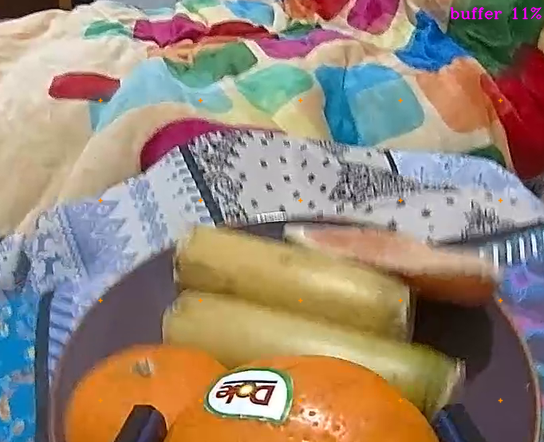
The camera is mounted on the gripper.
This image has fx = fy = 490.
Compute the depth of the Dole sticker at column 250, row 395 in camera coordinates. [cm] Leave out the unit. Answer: 9.1
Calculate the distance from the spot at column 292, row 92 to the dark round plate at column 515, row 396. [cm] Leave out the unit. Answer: 40.7
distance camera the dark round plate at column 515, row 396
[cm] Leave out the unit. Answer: 16.6
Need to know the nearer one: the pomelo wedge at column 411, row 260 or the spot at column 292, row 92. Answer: pomelo wedge at column 411, row 260
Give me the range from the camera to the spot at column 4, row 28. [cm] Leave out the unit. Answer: 73.4
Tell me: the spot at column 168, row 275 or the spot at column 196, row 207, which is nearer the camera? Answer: spot at column 168, row 275
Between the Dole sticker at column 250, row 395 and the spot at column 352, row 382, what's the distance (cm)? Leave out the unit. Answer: 2.1
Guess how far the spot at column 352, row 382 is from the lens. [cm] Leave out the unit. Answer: 9.4
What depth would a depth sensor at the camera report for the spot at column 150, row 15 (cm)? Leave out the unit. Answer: 88.9
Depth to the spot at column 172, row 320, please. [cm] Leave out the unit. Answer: 18.2
